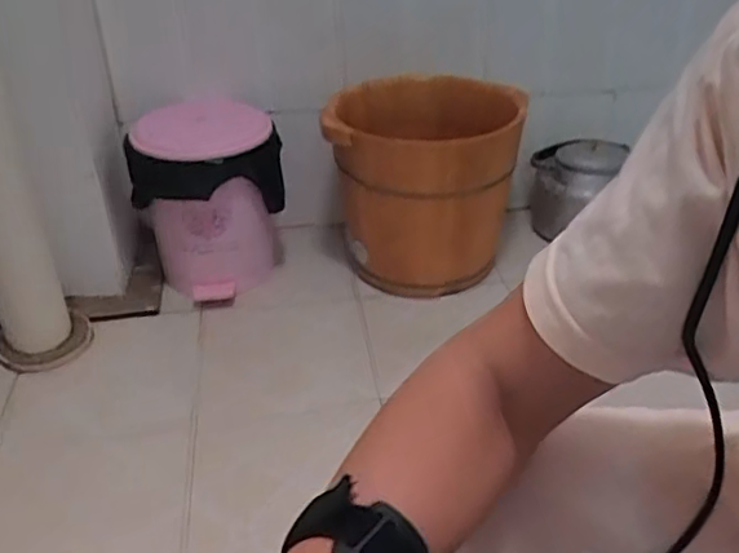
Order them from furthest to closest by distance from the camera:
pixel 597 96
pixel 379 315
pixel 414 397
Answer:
1. pixel 597 96
2. pixel 379 315
3. pixel 414 397

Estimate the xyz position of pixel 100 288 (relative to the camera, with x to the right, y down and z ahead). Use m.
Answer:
(-0.756, 0.034, 2.022)

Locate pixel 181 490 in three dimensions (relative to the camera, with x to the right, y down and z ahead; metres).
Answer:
(-0.273, 0.311, 1.048)

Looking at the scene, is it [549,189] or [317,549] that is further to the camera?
[549,189]

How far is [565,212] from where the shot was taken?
4.994 feet

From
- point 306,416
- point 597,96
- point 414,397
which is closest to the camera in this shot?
point 414,397

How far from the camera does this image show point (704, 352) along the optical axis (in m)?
0.34

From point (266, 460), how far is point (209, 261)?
50.5 centimetres

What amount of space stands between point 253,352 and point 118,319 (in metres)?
0.28

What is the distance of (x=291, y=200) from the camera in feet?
5.36

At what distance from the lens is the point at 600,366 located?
332mm

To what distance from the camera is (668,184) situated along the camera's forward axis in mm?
293

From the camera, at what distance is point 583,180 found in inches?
59.09

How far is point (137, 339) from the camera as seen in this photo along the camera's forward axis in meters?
1.31

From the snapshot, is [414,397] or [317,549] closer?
[317,549]

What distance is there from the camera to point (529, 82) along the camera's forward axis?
157.6 centimetres

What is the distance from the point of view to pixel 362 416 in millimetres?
989

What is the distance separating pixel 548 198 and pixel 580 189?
7.6cm

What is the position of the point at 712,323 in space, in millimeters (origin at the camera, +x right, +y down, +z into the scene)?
(149, 20, 313)

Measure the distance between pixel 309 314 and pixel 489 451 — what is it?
1.06 meters

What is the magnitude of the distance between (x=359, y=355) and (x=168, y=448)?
413mm

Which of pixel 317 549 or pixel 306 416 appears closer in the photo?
pixel 317 549

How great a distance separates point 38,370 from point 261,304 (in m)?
0.41
